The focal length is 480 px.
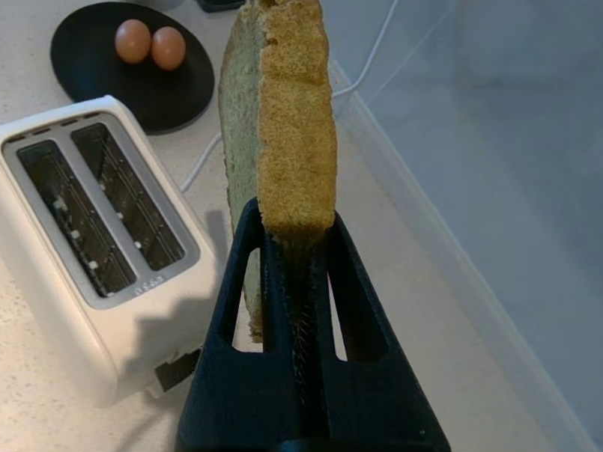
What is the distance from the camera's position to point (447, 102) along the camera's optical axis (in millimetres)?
610

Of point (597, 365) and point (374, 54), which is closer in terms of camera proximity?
point (597, 365)

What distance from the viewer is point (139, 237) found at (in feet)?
1.16

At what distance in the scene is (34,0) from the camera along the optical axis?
22.64 inches

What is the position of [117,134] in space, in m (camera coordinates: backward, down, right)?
(-0.373, -0.074, -0.148)

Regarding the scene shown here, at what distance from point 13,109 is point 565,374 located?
2.366 feet

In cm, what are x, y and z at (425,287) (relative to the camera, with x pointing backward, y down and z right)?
(-66.7, 8.3, 16.2)

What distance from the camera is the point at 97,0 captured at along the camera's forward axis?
0.62m

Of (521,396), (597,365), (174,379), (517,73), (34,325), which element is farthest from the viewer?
(521,396)

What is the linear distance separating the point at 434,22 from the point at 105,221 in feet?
1.48

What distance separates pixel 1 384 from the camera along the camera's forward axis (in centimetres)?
39.7

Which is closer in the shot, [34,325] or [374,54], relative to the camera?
[34,325]

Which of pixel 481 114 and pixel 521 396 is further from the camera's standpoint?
pixel 521 396

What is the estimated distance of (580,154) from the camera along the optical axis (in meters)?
0.53

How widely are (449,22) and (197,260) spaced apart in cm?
41.6

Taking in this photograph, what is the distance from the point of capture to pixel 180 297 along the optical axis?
13.30 inches

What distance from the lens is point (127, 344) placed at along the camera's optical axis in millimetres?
309

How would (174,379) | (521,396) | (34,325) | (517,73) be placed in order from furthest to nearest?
(521,396) → (517,73) → (34,325) → (174,379)

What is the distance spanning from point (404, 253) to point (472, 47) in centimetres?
26.6

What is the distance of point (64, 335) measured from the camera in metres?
0.33

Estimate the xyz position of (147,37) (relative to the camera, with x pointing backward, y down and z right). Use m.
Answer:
(-0.583, -0.235, -0.192)

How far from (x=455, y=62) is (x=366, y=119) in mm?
147

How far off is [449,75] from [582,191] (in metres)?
0.19
